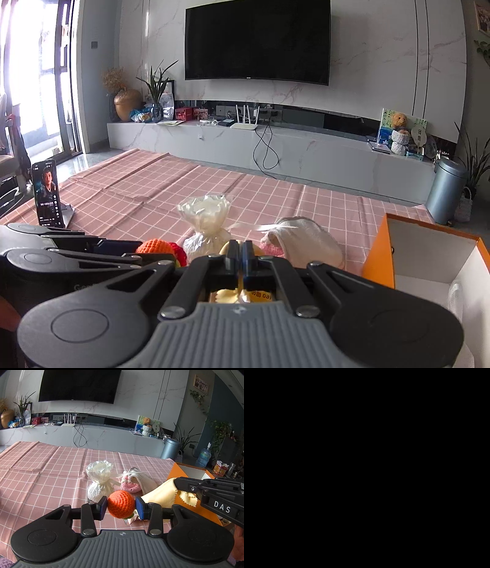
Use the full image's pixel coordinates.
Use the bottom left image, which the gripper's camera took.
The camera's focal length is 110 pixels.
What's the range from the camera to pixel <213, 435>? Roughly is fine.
2.0 metres
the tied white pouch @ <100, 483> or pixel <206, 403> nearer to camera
the tied white pouch @ <100, 483>
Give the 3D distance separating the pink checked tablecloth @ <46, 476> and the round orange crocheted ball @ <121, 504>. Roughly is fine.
0.4 metres
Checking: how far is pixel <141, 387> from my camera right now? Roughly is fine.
1.4 metres
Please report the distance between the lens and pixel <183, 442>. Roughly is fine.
1.9 metres
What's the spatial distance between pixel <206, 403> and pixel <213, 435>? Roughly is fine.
0.8 metres
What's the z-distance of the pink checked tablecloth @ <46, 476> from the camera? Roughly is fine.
0.4 metres
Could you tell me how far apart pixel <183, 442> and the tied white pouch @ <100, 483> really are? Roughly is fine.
2.0 metres
